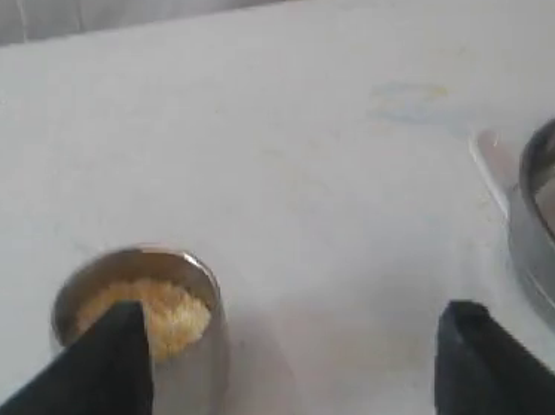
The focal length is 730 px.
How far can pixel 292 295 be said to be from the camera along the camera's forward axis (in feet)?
1.303

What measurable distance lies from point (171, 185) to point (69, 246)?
0.076 meters

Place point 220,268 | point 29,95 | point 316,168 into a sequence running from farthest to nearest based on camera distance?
point 29,95, point 316,168, point 220,268

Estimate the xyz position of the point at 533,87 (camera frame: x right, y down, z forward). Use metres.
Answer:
(0.198, -0.093, 0.562)

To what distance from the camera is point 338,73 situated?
0.573 meters

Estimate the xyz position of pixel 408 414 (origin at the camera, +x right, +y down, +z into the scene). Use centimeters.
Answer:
(6.0, 9.5, 34.5)

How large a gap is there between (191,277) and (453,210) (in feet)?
0.641

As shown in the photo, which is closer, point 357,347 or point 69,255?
point 357,347

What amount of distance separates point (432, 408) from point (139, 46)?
38.7 cm

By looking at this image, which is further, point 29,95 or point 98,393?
point 29,95

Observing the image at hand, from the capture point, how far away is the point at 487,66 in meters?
0.586

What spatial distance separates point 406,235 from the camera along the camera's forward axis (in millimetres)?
434

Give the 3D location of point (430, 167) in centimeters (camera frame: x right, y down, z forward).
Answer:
(10.2, -2.7, 48.5)

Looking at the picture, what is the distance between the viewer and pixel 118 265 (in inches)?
12.68

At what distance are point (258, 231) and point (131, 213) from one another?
0.078m

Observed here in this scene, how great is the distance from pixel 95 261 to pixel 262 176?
17.9 cm

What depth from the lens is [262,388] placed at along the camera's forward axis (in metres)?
0.353

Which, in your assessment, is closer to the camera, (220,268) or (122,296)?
(122,296)

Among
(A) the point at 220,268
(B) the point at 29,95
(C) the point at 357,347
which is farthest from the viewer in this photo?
(B) the point at 29,95

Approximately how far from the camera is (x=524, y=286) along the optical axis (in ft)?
1.322

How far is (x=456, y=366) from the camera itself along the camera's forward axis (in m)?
0.106

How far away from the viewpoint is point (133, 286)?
1.068ft

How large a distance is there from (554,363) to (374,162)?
17.5 centimetres
